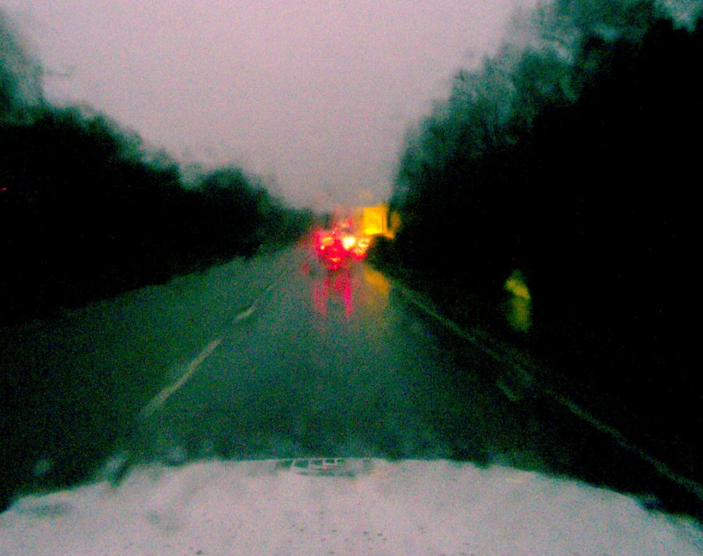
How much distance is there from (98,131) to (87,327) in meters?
21.6

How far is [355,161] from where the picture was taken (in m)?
56.8

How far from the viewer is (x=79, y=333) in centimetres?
942

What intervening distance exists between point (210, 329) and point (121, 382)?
3.69 metres

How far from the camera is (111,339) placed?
9.08 m

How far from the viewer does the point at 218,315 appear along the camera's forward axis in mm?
11506

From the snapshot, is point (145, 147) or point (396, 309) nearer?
point (145, 147)

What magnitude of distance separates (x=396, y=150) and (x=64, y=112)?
35.8m

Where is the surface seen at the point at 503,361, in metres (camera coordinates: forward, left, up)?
(7.46, -1.83, -0.98)

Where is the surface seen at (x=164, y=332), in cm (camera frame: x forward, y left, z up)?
(970, 304, -87)

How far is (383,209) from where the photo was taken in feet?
189

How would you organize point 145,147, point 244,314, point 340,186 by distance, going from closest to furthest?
point 244,314
point 145,147
point 340,186

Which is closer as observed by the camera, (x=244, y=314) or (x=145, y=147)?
(x=244, y=314)

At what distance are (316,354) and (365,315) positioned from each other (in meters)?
50.4

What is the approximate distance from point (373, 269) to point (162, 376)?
169ft

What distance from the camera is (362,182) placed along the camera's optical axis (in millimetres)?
57308

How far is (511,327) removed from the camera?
9.38m

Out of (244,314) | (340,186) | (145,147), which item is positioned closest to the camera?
(244,314)

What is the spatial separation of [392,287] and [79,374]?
51.8 m

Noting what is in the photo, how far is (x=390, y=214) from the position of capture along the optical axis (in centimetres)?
5755

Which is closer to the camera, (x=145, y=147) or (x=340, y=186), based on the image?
(x=145, y=147)

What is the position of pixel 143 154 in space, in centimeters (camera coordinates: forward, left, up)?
(3276, 1170, 683)

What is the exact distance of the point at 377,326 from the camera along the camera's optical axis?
190 feet
